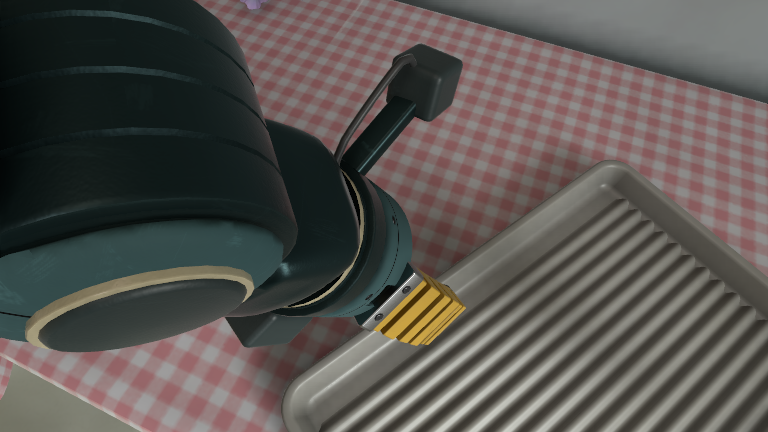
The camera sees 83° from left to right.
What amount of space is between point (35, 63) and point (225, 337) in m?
0.35

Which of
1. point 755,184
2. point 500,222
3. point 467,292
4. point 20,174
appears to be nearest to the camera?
point 20,174

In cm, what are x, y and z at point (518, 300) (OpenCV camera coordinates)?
(12.5, 7.9, 40.7)

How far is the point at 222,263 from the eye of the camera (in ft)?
0.29

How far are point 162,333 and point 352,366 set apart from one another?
29.0 centimetres

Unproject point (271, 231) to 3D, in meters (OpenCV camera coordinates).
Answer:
(-0.026, 0.004, 0.100)

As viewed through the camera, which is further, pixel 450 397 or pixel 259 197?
pixel 450 397

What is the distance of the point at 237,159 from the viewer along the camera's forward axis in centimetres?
8.7

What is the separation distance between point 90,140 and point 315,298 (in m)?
0.11

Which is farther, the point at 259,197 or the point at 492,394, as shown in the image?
the point at 492,394

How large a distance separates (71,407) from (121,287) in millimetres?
1272

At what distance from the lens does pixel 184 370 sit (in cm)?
37.5

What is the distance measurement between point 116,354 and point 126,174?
1.260 feet

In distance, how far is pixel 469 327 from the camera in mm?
393

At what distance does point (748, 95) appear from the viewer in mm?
569

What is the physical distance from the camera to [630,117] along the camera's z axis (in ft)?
1.74

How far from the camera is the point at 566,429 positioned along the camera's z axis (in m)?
0.35

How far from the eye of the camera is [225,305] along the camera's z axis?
101mm

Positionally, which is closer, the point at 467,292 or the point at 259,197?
the point at 259,197

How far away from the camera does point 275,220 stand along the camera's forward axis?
0.314 ft

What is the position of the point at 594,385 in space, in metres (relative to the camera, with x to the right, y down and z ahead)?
(0.179, 0.144, 0.372)

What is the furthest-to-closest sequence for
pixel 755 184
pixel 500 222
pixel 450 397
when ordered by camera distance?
pixel 755 184, pixel 500 222, pixel 450 397

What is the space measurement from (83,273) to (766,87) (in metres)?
0.74
